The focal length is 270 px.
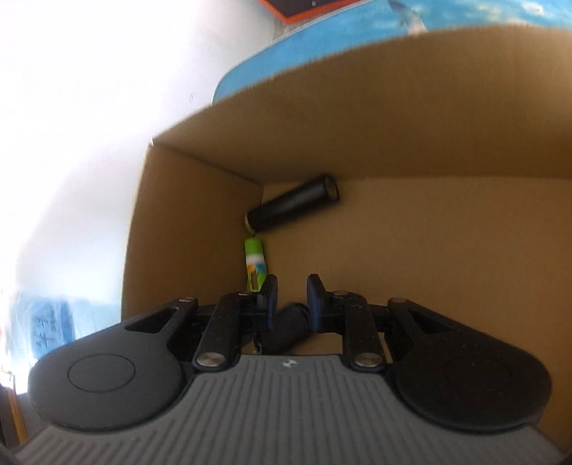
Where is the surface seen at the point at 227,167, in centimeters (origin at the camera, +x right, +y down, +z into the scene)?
(-5.2, -4.4, 22.1)

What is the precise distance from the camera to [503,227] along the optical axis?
12.1 centimetres

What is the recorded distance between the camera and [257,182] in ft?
0.810

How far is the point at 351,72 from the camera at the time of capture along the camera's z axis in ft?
0.307

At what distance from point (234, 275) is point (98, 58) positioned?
2.752 feet

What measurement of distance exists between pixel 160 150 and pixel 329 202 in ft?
0.450

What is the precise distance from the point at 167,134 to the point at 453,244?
206mm

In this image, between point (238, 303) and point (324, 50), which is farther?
point (324, 50)

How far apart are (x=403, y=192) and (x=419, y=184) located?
0.013m

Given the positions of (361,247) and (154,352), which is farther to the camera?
(361,247)

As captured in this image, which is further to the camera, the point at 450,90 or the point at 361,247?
the point at 361,247

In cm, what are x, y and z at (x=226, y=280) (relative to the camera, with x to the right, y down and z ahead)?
(-5.8, 5.6, 23.8)

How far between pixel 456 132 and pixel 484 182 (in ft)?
0.169

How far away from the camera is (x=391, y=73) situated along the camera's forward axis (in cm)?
8.7

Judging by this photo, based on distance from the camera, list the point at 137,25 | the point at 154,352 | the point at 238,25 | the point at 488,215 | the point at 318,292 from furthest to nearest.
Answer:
the point at 238,25, the point at 137,25, the point at 488,215, the point at 318,292, the point at 154,352

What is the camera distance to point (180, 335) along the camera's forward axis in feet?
0.234

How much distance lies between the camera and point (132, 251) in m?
0.173

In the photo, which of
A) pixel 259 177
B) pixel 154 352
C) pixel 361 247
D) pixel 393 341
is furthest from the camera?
pixel 259 177

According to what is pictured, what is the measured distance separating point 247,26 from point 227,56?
0.231 metres

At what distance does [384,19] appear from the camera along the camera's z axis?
198mm

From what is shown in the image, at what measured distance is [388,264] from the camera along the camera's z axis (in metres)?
0.167

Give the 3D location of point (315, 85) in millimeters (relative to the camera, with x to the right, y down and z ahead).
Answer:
(12, -59, 107)

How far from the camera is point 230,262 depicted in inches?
9.45
